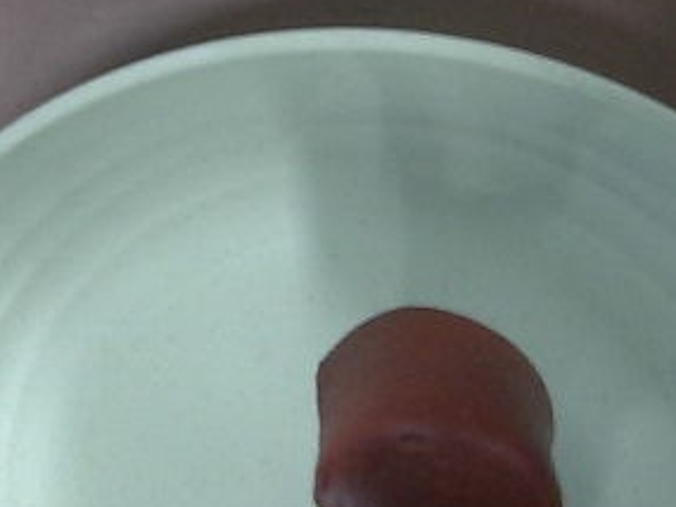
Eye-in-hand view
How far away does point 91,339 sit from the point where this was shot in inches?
8.0
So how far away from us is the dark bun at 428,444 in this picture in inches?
5.3
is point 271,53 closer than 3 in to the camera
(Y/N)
N
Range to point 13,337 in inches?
7.9
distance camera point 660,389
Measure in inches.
7.5
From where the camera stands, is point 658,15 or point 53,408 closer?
point 658,15
